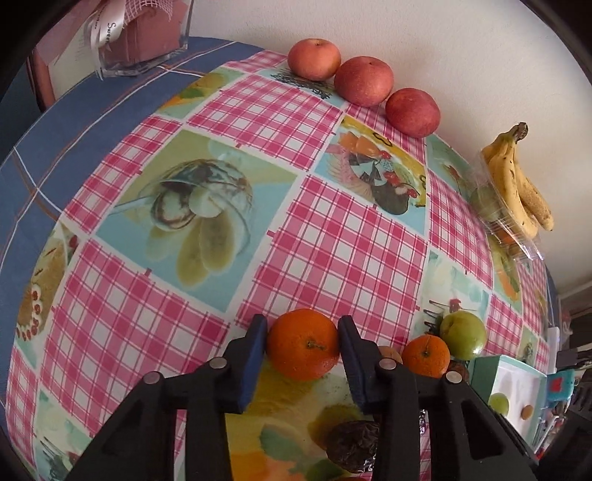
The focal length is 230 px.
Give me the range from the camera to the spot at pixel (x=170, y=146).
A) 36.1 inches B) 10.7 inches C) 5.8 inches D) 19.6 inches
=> C
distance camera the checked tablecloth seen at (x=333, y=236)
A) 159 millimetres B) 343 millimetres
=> A
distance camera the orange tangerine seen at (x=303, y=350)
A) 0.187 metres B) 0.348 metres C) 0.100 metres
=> C
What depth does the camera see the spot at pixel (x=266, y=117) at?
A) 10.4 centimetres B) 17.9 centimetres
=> B
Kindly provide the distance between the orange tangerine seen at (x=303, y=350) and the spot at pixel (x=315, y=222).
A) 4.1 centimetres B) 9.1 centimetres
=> B
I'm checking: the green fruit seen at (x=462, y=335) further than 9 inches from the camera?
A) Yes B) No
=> B
